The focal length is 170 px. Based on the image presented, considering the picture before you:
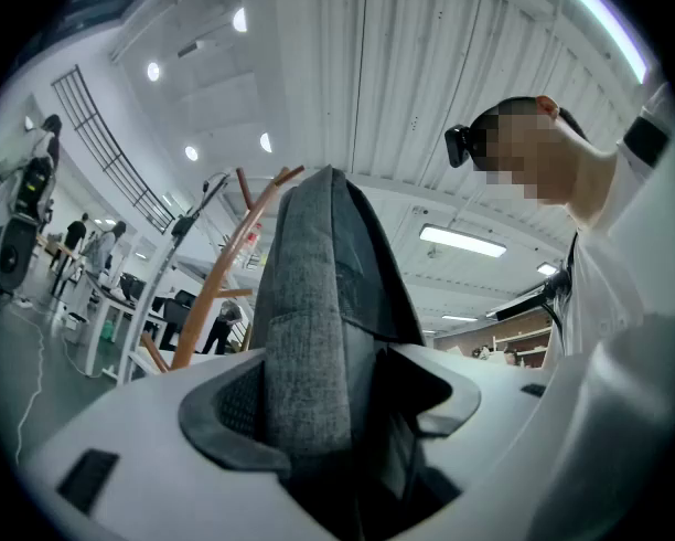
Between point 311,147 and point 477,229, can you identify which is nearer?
point 311,147

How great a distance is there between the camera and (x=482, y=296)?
10.058 feet

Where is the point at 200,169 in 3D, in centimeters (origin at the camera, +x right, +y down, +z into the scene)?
(-201.9, -149.1, 181.2)

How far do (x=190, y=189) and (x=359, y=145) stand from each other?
293.7 centimetres

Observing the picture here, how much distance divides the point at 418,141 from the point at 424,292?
3094 mm

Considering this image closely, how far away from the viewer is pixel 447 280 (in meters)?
3.10

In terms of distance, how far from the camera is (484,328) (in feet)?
13.74

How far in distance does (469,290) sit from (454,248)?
1.62 m

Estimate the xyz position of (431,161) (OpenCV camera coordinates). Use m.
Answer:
(0.873, -1.008, 1.262)

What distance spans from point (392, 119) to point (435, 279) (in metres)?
2.98

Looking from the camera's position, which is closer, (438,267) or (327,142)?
(327,142)

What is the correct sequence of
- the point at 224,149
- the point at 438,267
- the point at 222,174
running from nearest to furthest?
the point at 222,174, the point at 224,149, the point at 438,267

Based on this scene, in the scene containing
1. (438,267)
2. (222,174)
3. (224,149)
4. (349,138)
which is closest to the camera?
(222,174)

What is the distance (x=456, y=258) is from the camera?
7.868 feet

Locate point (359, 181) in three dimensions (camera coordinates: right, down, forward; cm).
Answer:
(21.0, -87.0, 150.8)

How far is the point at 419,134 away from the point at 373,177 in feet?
1.95

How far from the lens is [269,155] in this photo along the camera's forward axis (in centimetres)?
152.7

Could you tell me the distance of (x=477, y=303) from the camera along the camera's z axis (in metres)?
3.51

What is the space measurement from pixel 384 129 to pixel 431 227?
3.398 ft

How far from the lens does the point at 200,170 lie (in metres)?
1.83

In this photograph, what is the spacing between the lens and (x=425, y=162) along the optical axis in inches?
50.86

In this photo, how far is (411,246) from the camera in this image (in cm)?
239.4

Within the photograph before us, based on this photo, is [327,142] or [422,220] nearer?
[327,142]
